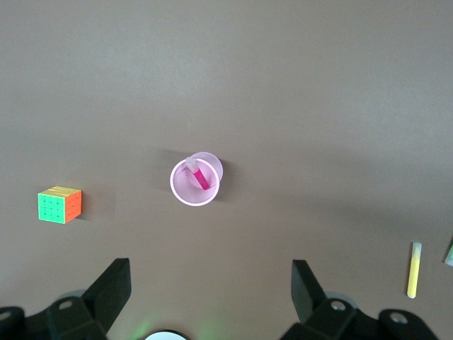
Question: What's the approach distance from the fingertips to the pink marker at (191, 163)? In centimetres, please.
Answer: 31.3 cm

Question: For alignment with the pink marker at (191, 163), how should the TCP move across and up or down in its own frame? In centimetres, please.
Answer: 5.4 cm left, 5.2 cm up

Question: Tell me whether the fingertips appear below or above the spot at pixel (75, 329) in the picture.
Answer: above

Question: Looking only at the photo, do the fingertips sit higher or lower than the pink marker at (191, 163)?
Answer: lower

